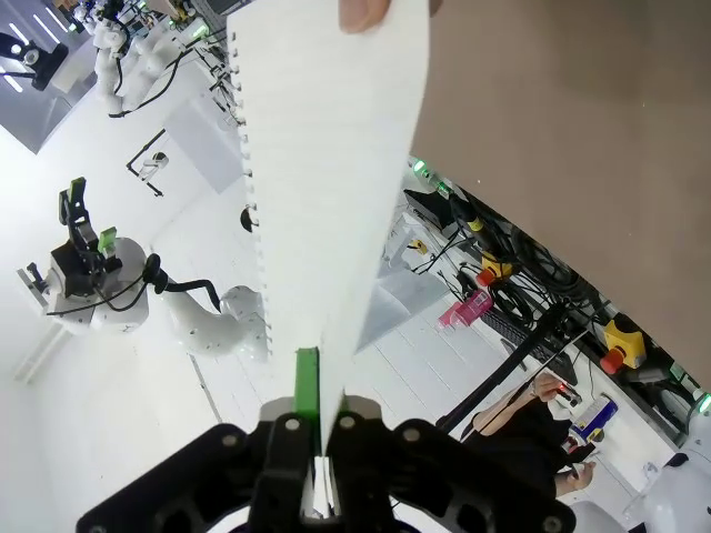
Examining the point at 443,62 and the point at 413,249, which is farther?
the point at 413,249

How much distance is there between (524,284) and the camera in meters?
0.928

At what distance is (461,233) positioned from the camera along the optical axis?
3.459 feet

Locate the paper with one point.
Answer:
[321, 167]

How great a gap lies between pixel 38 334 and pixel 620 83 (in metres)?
4.061

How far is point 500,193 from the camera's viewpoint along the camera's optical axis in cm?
45.7

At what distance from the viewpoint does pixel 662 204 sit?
230mm

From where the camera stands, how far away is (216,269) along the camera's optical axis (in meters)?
2.641

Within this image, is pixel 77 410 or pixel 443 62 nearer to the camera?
pixel 443 62

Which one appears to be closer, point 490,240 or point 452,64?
point 452,64

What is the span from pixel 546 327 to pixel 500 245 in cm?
27.4

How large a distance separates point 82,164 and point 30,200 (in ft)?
1.831

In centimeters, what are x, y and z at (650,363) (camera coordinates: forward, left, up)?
(58.2, -53.1, -16.0)

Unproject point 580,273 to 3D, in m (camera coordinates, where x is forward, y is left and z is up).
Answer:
(0.415, -0.256, 0.002)

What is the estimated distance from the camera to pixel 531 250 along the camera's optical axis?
79.7 centimetres

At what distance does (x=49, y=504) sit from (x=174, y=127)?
3.020 m

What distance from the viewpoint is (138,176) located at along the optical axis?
2394 mm

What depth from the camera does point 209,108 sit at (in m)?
2.051
